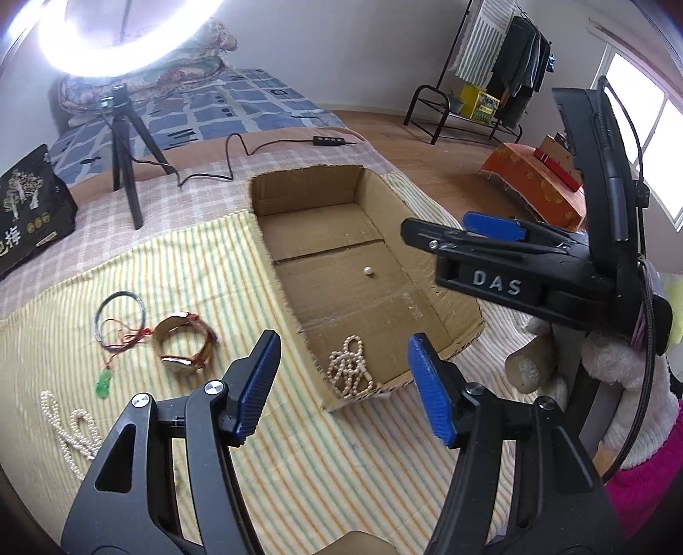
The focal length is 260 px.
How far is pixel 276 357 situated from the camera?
10.5 cm

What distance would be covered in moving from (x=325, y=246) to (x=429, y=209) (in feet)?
0.692

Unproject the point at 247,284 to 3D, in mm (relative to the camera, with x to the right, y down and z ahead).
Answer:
(-98, 15, 262)

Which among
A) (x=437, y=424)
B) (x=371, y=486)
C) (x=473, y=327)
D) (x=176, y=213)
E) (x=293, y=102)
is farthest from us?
(x=293, y=102)

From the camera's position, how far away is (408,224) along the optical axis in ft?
0.541

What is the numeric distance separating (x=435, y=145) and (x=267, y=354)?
6.171ft

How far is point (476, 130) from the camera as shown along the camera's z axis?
2.221 m

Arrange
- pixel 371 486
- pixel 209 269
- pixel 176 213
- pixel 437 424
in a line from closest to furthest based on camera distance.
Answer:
pixel 437 424 < pixel 371 486 < pixel 209 269 < pixel 176 213

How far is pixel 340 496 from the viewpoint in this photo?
15.6cm

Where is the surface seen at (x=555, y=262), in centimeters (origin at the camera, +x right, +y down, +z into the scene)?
(8.2, -0.3, 7.7)

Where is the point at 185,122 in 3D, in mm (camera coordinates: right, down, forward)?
(-416, -391, 528)

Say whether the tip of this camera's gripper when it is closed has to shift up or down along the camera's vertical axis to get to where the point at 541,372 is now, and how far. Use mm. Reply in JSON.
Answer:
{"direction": "down", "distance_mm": 24}

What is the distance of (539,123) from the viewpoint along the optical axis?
1.850m

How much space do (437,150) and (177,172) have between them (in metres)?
1.638

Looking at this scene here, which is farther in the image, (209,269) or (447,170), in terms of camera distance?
(447,170)

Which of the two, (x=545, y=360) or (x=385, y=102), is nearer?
(x=545, y=360)

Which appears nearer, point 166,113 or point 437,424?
point 437,424

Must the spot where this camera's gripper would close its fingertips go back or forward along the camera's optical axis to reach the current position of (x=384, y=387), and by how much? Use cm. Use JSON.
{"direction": "forward", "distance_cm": 3.5}

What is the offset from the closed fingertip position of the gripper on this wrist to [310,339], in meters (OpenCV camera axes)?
(-0.029, 0.029, 0.104)

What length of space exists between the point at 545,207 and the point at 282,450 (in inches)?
64.31

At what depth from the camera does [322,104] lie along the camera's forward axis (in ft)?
5.096

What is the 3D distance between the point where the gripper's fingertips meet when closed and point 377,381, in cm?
12.0

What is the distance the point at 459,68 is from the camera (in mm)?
1267

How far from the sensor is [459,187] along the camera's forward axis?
1.270m

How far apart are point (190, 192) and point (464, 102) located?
2.105 metres

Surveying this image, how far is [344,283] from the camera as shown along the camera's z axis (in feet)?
0.935

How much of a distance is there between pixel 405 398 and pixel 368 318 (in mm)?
89
